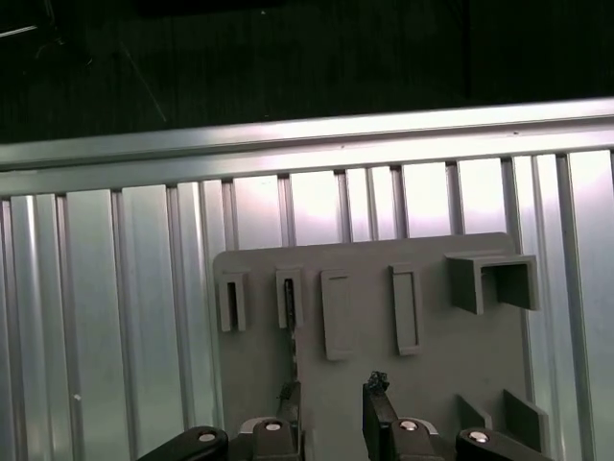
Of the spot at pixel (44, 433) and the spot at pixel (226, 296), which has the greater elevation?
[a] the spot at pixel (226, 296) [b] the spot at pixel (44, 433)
a
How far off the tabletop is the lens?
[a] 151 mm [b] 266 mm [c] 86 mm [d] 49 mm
b
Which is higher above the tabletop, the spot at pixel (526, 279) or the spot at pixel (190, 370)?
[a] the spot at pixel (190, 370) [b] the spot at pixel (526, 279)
b
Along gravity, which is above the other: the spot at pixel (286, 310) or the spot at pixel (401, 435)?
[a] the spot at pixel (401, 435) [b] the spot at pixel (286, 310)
a
